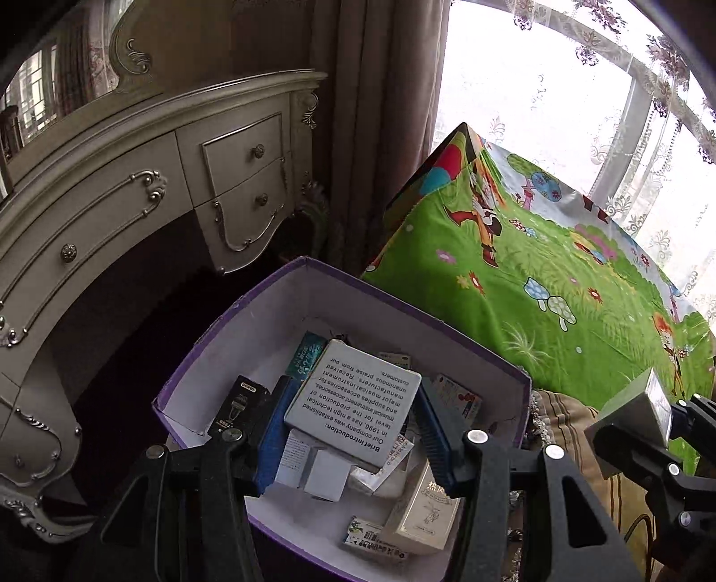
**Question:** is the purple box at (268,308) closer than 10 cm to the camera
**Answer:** no

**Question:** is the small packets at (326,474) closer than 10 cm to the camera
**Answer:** no

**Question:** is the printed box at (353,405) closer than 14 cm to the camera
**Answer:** yes

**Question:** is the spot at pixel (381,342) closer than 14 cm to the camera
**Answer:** no

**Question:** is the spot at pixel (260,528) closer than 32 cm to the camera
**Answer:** yes

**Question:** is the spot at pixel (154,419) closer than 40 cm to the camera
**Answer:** no

